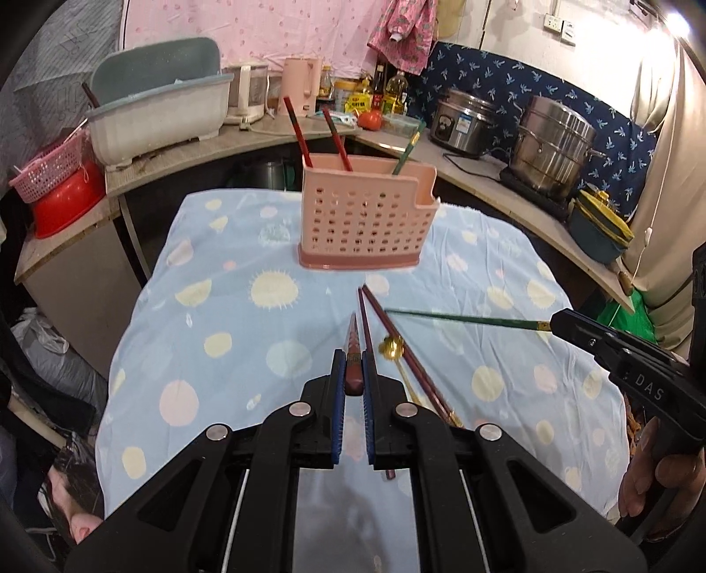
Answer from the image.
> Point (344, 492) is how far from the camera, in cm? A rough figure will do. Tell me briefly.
Roughly 19 centimetres.
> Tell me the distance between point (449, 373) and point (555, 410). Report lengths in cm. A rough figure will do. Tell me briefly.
About 17 centimetres apart.
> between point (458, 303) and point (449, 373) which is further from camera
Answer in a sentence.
The more distant is point (458, 303).
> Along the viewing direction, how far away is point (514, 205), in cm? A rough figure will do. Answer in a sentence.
That's 67 centimetres.
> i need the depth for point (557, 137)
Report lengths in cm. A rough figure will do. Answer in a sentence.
The camera is 57 centimetres from point (557, 137).
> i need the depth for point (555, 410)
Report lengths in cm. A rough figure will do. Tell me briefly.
Estimated at 26 centimetres.
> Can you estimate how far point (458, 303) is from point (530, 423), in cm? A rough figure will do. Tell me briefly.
~20 centimetres
